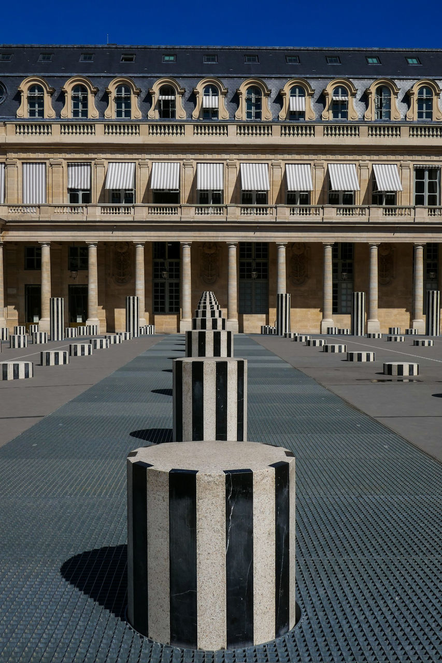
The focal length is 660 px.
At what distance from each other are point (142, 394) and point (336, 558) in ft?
26.7

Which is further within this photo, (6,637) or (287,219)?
(287,219)

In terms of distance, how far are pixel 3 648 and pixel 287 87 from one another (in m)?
46.9

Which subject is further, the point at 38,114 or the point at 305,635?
the point at 38,114

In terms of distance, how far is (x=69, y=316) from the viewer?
4584 cm

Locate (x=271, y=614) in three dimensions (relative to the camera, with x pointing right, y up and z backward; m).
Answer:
(0.25, -1.39, -3.26)

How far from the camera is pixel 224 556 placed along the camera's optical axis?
3.16 metres

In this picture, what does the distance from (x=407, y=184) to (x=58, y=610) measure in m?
45.3

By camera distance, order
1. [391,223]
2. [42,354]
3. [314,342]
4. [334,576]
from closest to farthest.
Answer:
[334,576], [42,354], [314,342], [391,223]

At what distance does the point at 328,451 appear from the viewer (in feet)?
24.3

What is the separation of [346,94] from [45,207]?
879 inches

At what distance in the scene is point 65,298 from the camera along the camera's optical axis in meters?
45.5

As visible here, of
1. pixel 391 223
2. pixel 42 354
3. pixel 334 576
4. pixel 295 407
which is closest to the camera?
pixel 334 576

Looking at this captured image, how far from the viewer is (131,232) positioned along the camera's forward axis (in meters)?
42.5

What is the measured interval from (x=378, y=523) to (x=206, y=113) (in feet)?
146

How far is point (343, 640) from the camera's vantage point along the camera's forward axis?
3.26 m

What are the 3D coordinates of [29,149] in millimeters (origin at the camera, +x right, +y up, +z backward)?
(-12741, 12070, -43938)

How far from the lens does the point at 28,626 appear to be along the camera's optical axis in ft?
11.2

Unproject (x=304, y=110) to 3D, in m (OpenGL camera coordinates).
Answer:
(5.82, 15.43, -46.16)

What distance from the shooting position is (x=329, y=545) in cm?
455

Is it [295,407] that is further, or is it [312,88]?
[312,88]

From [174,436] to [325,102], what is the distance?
1712 inches

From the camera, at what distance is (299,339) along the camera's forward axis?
98.6 feet
